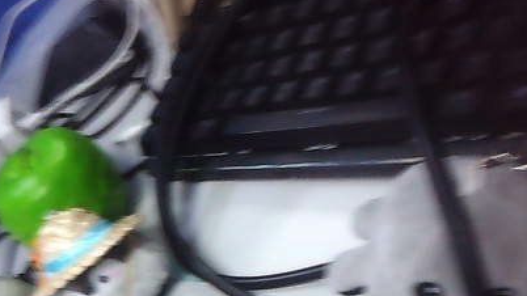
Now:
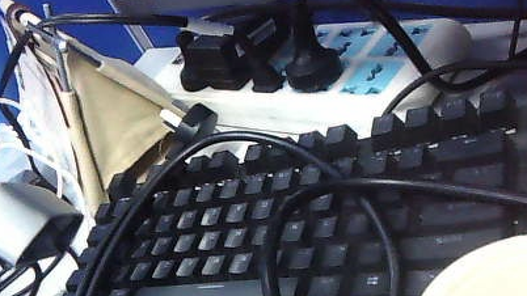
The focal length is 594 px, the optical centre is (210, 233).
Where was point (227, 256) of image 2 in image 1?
[335, 75]
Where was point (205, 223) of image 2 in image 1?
[306, 41]
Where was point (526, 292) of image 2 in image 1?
out of view
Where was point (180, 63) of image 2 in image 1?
out of view
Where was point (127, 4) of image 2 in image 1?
out of view
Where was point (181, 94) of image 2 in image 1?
out of view
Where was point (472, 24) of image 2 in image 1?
out of view
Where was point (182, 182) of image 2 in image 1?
out of view
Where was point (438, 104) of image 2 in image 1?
out of view
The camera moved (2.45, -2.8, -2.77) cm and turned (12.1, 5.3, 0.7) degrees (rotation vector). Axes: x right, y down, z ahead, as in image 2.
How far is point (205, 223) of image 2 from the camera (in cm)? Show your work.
Same point in image 1: (306, 41)
Lens distortion: small
With the camera's turn undone = (306, 41) rotated by (-12.1, -5.3, -0.7) degrees = (246, 173)
Shift in y = 173 − 223 = -50 px
Pixels from centre = 173 − 233 = -60 px
Depth = (focal length × move down − pixels from centre × move ahead) ÷ shift = (594 × (-2.8) − (-60) × (-2.77)) ÷ (-50) = (-1663.2 − 166.2) ÷ (-50) = -1829.4 ÷ (-50) = 36.6 cm
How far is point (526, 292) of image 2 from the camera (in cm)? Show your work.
Same point in image 1: out of view, so can't triangulate
Estimated depth ≈ 21.6 cm
